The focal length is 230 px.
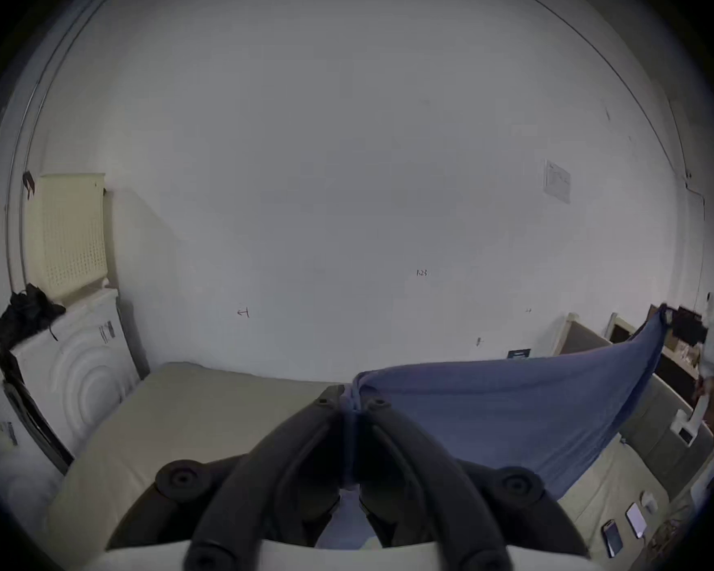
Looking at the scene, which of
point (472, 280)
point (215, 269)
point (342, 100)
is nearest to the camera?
point (342, 100)

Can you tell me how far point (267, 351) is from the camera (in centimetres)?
84.0

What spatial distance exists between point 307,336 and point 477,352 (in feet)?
2.456

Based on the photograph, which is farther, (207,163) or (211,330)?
(211,330)

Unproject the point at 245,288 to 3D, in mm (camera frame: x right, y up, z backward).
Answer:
(-400, -10, -767)

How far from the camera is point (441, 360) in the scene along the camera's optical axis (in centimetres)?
91.7

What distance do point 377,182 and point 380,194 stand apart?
43 millimetres

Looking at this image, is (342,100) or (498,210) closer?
(342,100)

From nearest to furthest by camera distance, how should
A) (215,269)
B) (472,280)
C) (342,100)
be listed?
(342,100)
(215,269)
(472,280)

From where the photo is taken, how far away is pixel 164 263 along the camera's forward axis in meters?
0.708

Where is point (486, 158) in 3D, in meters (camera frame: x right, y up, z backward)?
(0.487, 0.481, -0.701)

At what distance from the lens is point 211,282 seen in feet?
2.455

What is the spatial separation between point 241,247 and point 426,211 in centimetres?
64.4

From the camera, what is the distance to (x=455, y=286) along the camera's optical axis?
0.830 m

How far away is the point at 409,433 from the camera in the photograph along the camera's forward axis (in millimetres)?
64

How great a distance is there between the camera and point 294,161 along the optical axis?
0.664 meters

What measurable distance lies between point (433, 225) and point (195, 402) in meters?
1.050

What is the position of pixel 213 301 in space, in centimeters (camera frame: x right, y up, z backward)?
(-54.4, -5.6, -76.9)

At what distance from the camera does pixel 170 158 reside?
59.7 centimetres

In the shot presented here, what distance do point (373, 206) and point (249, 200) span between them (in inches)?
16.26

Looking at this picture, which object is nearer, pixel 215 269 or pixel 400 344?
pixel 215 269

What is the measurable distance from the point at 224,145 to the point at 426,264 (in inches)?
32.73

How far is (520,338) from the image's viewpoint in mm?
940
